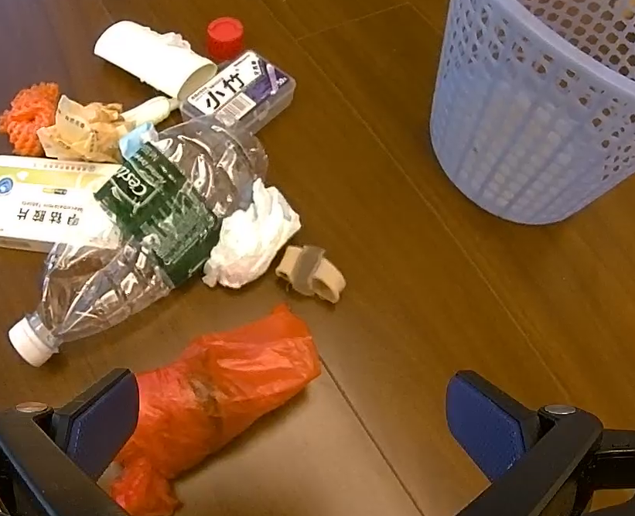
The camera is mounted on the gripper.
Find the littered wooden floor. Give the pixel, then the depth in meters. 448,323, 0.40 m
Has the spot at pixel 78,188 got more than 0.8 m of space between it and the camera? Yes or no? no
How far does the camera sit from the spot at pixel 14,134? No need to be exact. 0.40 m
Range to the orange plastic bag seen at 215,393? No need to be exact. 0.31 m
